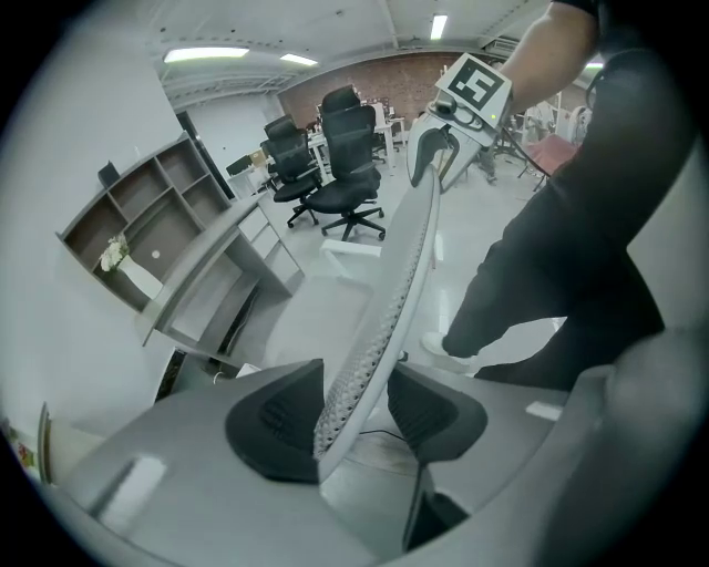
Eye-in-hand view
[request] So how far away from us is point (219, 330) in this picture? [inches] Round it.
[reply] 35 in.
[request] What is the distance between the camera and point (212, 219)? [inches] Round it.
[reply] Estimated at 37 in.
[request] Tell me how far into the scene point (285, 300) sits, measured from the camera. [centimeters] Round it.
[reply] Around 129 cm.
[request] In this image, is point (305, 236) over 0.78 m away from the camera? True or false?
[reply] True
